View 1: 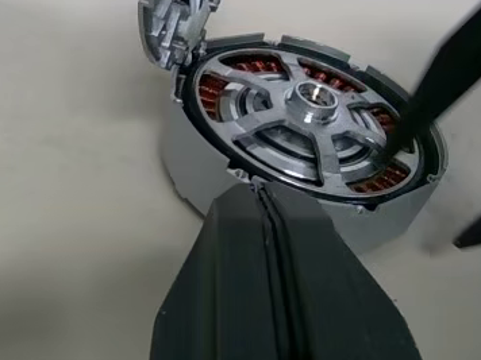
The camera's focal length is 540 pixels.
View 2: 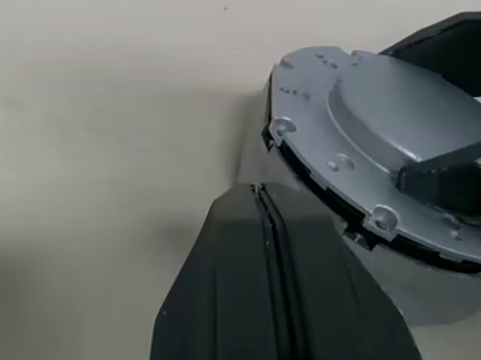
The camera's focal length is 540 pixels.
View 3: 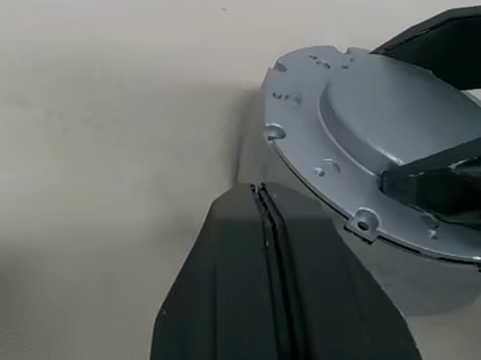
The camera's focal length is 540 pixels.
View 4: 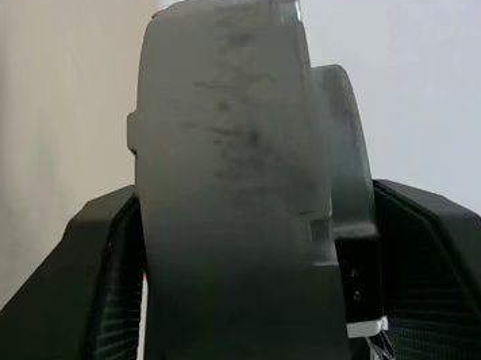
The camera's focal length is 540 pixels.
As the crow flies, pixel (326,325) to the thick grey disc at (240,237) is 1.8 cm.
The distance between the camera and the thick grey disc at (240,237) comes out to 7.8 cm.
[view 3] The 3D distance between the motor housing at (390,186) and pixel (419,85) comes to 5.3 cm.
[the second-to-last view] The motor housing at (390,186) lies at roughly 13.4 cm from the camera.
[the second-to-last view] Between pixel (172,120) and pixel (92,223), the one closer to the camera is pixel (92,223).
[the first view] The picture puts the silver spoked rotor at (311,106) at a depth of 17.5 cm.
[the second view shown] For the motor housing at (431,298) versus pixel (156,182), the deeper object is pixel (156,182).
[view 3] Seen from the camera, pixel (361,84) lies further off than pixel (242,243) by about 9.1 cm.
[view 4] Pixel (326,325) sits 7.9 cm from the camera.
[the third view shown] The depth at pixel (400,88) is 16.8 cm.
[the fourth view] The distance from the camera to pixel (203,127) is 8.4 cm.
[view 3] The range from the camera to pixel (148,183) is 16.2 cm.
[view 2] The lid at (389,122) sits 14.6 cm from the camera.
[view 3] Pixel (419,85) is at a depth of 17.1 cm.
